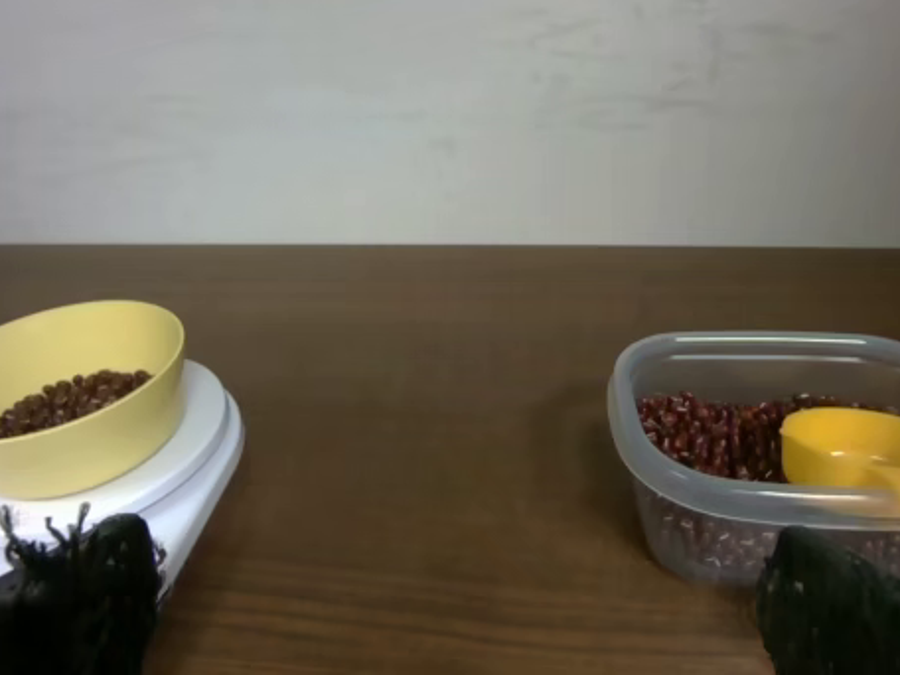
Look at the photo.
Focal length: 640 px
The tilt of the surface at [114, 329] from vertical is 20 degrees.
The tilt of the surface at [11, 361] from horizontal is 77 degrees.
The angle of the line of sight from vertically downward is 59 degrees.
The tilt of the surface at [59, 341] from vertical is 14 degrees.
